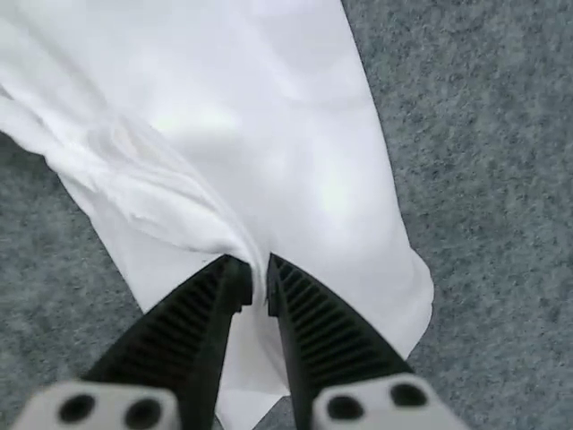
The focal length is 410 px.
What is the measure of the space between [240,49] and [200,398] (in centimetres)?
11.9

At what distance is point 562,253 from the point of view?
212mm

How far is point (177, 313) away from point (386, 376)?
0.051 m

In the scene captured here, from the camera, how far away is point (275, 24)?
151mm

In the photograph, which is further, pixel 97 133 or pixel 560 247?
pixel 560 247

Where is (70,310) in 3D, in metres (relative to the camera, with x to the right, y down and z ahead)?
(-0.093, 0.045, 0.180)

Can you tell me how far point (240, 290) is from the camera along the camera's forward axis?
0.398 ft

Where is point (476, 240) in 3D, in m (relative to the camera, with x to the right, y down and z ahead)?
(0.096, 0.016, 0.201)

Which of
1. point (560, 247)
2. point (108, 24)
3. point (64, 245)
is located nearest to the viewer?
point (108, 24)

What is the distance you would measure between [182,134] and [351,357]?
0.101 metres

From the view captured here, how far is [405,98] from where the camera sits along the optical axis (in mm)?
170

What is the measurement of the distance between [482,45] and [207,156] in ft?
0.397

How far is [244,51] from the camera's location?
152mm

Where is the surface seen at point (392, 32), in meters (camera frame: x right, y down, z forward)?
(0.044, -0.069, 0.160)

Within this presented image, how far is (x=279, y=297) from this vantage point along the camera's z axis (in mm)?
113

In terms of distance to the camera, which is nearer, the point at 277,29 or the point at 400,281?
the point at 277,29

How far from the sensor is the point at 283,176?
16.7 cm

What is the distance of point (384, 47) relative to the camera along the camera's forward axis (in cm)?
16.2

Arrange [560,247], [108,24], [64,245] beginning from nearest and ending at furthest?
1. [108,24]
2. [64,245]
3. [560,247]

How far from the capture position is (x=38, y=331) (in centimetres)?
18.1

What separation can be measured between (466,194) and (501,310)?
0.074m

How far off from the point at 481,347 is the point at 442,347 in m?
0.024

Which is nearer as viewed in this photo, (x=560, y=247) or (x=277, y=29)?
(x=277, y=29)
